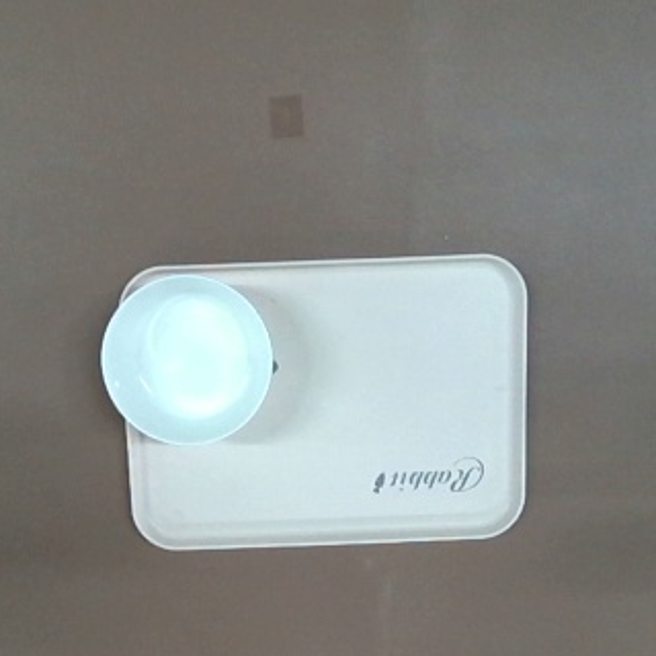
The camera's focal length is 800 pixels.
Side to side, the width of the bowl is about 12 cm.
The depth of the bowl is 58 cm.
